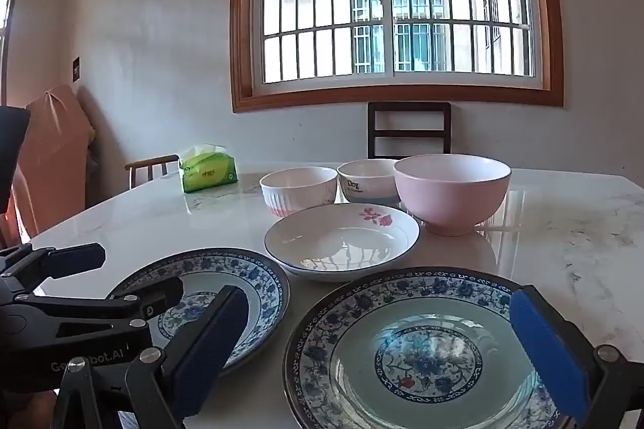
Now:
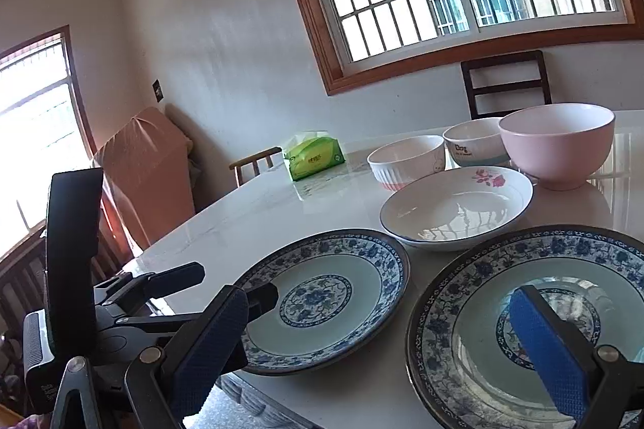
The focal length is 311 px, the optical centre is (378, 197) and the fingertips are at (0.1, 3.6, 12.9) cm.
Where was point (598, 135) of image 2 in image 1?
[491, 187]
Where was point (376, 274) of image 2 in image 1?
[255, 296]
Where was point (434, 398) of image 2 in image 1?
[314, 423]
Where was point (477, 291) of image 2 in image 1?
[356, 323]
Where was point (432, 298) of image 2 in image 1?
[311, 325]
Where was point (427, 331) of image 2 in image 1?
[305, 358]
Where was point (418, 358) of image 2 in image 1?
[296, 382]
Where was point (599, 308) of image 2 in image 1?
[481, 347]
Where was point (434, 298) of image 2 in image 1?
[312, 325]
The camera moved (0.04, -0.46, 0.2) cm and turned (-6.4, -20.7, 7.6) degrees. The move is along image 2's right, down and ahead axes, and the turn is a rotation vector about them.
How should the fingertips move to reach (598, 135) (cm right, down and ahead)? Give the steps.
In image 1: (491, 187)
Lens distortion: too large to triangulate
Depth by eye ~ 24.6 cm
Right of the camera ~ 21.7 cm
Down from the camera ~ -6.2 cm
From the fingertips = (right, down, depth) - fingertips = (21.7, -6.2, 24.6) - (0.1, 3.6, 12.9) = (21.6, -9.8, 11.7) cm
If I closed now, would that point be between the fingertips? no
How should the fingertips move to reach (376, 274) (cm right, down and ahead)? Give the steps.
In image 1: (255, 296)
Lens distortion: too large to triangulate
Depth by eye ~ 28.5 cm
Right of the camera = (x - centre x) * depth / focal length = (376 - 378) * 28.5 / 311 = -0.2 cm
Down from the camera = (y - centre y) * depth / focal length = (274 - 197) * 28.5 / 311 = 7.1 cm
From the fingertips = (right, down, depth) - fingertips = (-0.2, 7.1, 28.5) - (0.1, 3.6, 12.9) = (-0.3, 3.5, 15.6) cm
If I closed now, would that point be between the fingertips? no
